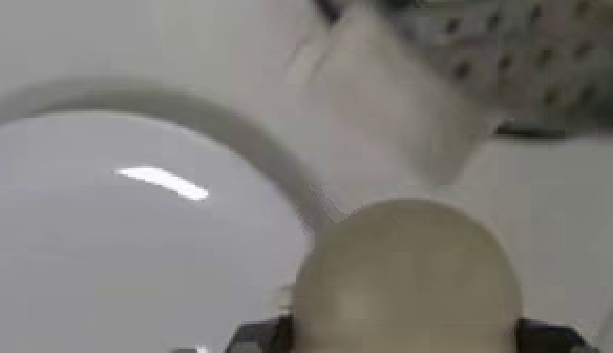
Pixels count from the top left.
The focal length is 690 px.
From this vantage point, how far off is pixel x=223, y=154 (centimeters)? 45.1
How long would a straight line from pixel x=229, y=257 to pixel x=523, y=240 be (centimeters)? 22.7
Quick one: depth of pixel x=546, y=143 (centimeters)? 51.6
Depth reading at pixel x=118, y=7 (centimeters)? 46.2
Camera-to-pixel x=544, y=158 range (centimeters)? 52.5
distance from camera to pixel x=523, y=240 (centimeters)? 52.5
